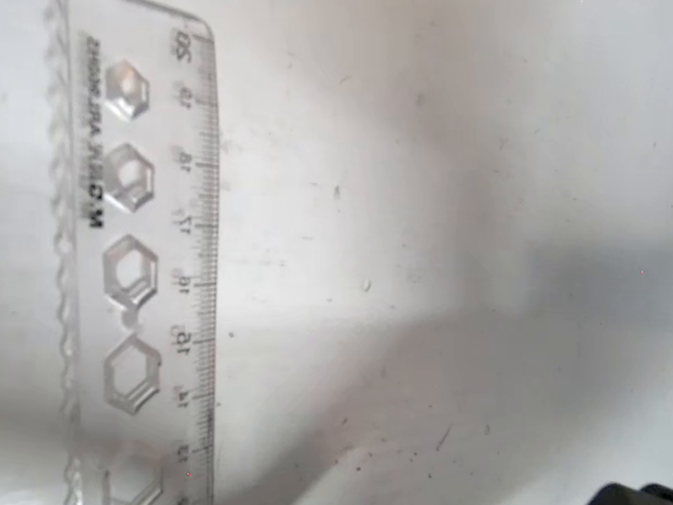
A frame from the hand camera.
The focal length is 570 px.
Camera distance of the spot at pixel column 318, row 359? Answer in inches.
5.2
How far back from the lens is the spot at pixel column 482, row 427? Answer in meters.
0.208
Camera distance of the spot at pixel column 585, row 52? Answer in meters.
0.257
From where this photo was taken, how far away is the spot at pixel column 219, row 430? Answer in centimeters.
10.9
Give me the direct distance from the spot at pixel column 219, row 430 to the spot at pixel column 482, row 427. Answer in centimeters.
12.4
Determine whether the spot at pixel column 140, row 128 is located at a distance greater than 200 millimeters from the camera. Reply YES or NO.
NO
